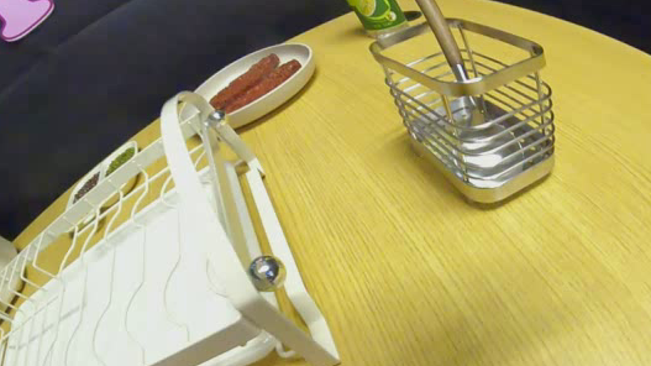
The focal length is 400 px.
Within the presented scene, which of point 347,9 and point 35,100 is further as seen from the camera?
point 347,9

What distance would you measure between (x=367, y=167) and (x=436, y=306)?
15.6 centimetres

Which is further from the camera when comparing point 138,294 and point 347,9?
point 347,9

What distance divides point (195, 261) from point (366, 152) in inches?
7.12

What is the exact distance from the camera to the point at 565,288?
0.191m

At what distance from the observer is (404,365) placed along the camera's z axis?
193mm

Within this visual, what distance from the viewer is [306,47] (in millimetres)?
504

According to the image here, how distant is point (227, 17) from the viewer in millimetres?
673

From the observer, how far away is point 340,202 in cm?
32.0

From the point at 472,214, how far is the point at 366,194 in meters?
0.088

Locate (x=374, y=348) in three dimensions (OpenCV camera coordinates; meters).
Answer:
(0.031, 0.104, 0.209)

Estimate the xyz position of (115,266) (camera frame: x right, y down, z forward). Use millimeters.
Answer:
(-219, 91, 374)

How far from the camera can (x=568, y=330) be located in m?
0.171

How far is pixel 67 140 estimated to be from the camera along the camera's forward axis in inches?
25.49

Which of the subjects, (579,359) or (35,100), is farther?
(35,100)

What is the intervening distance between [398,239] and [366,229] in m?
0.028

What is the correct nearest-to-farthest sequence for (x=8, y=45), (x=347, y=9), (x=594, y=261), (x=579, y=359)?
1. (x=579, y=359)
2. (x=594, y=261)
3. (x=8, y=45)
4. (x=347, y=9)

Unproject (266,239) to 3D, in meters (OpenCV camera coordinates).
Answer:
(-0.046, 0.049, 0.307)

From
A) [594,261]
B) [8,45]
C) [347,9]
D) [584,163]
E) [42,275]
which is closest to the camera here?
[594,261]

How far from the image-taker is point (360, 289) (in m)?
0.247

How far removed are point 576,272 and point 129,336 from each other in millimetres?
339

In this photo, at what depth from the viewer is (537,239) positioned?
222 mm

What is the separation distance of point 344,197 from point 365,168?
36 mm
